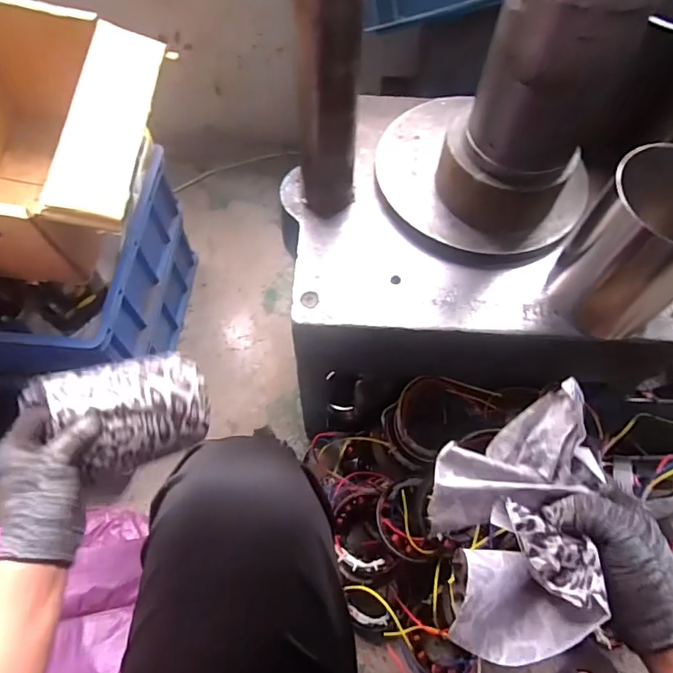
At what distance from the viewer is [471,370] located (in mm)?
802

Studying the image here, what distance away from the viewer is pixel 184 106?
3.994 ft

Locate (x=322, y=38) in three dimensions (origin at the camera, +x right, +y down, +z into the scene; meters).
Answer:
(-0.011, -0.255, 0.422)

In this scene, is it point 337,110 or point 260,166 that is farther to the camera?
point 260,166

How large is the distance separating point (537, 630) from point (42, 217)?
2.152 ft

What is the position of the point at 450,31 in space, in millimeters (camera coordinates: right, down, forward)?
(181, -483, 777)

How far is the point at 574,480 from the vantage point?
0.38 meters

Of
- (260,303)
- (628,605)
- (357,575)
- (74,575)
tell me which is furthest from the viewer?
(260,303)

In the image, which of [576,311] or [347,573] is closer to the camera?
[576,311]

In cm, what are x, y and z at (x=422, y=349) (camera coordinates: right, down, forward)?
(14.5, 2.3, 82.0)

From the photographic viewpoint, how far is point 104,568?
0.65 metres

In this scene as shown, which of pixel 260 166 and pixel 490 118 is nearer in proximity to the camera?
pixel 490 118

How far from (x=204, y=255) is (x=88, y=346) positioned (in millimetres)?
480

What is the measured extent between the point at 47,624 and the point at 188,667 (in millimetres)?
137

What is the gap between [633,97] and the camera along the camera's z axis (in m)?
0.57

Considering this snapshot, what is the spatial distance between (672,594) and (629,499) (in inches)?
2.72

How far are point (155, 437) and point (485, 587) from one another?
38.0 centimetres

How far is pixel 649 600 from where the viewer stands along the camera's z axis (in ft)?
1.12

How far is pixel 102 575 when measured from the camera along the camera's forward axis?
65.0 cm

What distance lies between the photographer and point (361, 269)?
578 millimetres

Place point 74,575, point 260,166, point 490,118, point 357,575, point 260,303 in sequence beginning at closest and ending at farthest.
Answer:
point 490,118
point 74,575
point 357,575
point 260,303
point 260,166

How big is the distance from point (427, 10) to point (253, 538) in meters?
0.71

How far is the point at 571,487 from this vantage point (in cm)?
37.6
